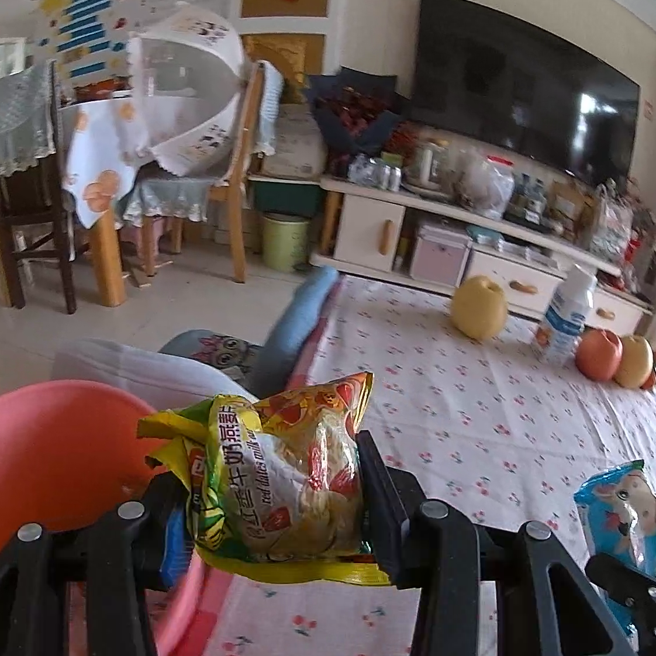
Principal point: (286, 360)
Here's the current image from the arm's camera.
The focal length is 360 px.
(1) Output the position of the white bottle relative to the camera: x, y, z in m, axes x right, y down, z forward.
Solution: (0.357, -0.028, 0.361)
